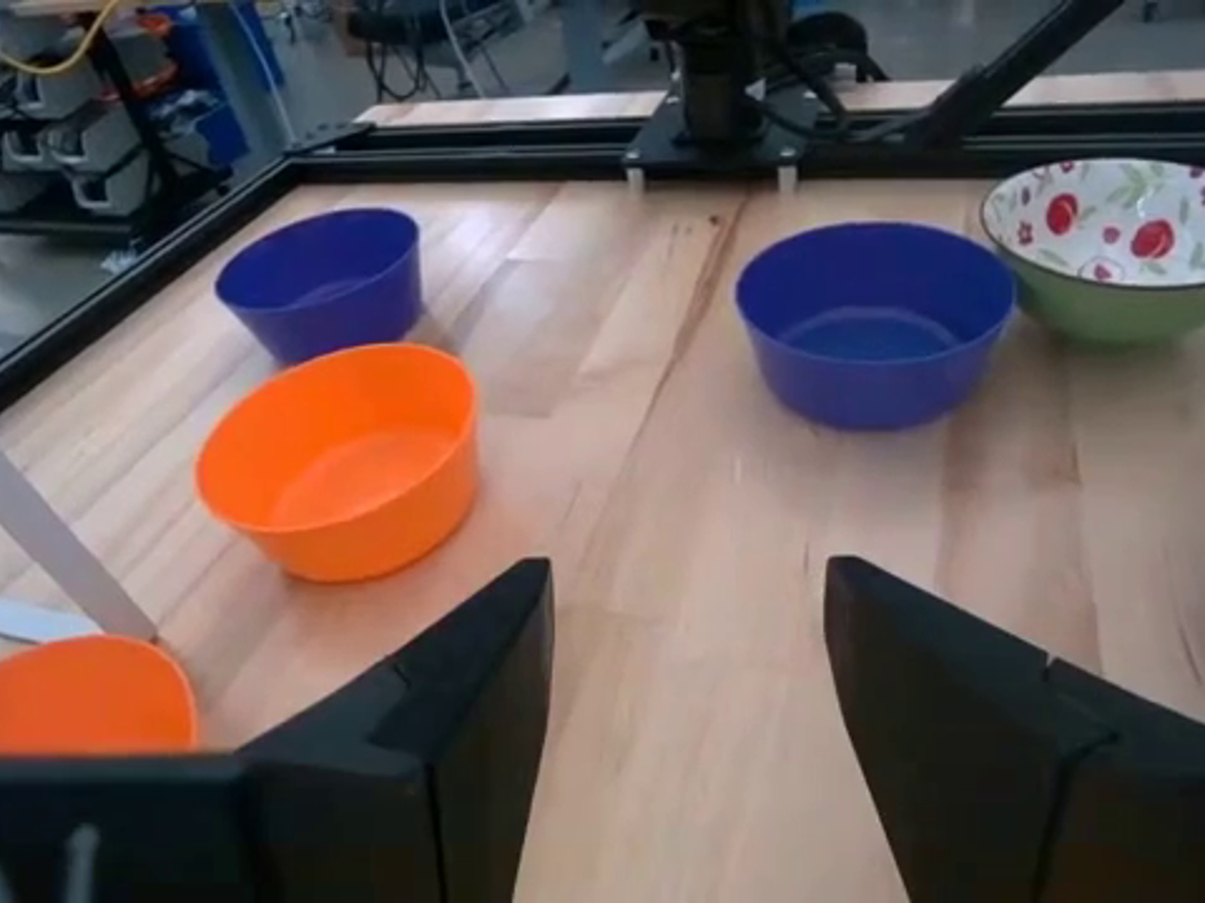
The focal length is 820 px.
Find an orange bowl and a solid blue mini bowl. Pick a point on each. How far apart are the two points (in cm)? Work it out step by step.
Orange bowl: at (89, 698), depth ≈ 27.8 cm
Solid blue mini bowl: at (874, 299), depth ≈ 42.4 cm
Gap in the image plane ≈ 35.8 cm
Depth gap = 42.4 - 27.8 = 14.6 cm
Total distance = √(gap in the image plane² + depth gap²) = √(35.8² + 14.6²) = 38.7 cm
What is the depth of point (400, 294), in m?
0.465
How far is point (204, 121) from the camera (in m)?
3.182
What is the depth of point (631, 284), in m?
0.490
